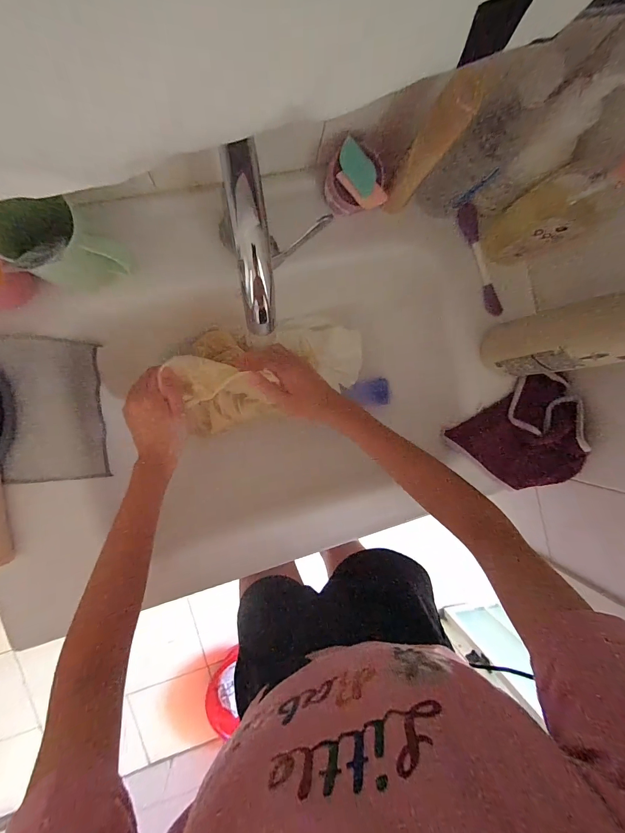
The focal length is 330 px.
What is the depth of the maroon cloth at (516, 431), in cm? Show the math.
Edges: (461, 452), (565, 378)
Real size ≈ 19.1 cm
Size in the image = √((565 − 461)² + (452 − 378)²) = 128 px
Distance = focal length × real size / size in the image = 330 × 19.1 / 128 = 49.2 cm
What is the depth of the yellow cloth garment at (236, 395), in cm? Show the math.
Edges: (184, 394), (359, 333)
Real size ≈ 26.6 cm
Size in the image = √((359 − 184)² + (394 − 333)²) = 185 px
Distance = focal length × real size / size in the image = 330 × 26.6 / 185 = 47.4 cm
